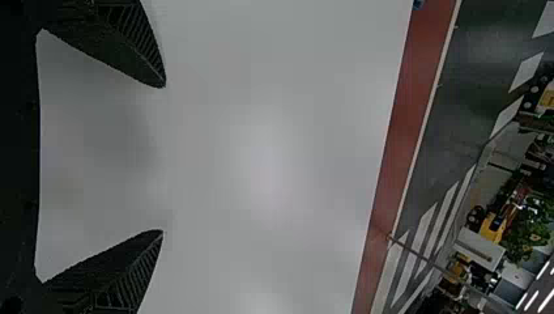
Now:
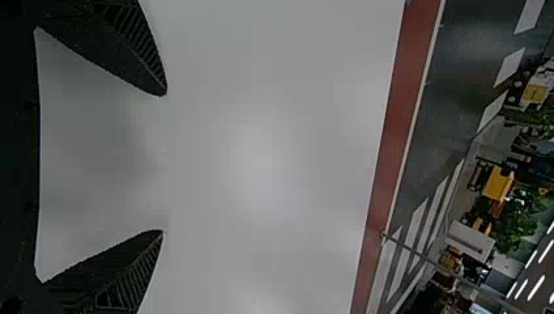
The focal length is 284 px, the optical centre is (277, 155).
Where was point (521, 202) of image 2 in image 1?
[535, 211]
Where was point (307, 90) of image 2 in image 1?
[311, 74]
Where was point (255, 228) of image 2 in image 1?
[254, 213]
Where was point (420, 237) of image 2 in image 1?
[427, 242]
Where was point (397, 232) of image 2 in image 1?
[404, 235]
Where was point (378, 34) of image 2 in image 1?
[386, 21]
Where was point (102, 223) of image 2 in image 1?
[97, 193]
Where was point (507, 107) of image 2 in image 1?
[522, 113]
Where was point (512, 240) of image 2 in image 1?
[524, 249]
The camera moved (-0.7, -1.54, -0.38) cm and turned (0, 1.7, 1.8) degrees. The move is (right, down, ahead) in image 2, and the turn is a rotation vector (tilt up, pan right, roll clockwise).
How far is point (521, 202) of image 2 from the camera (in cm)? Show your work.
In image 1: (535, 211)
Lens distortion: small
With the camera's turn undone = (535, 211) rotated by (0, -1.7, -1.8) degrees = (522, 202)
Parallax in x = 522 - 521 = 1 px, too small to triangulate
Depth by eye ≈ 889.6 cm
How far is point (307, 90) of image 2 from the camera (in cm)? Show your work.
In image 1: (311, 74)
Lens distortion: small
With the camera's turn undone = (311, 74) rotated by (0, -1.7, -1.8) degrees = (300, 73)
Parallax in y = 73 - 90 = -17 px
Pixels from centre = 73 - 155 = -82 px
Depth = (focal length × move down - pixels from centre × move ahead) / parallax = (284 × (-1.54) - (-82) × (-0.38)) / (-17) = (-437.36 - 31.16) / (-17) = -468.52 / (-17) = 27.6 cm
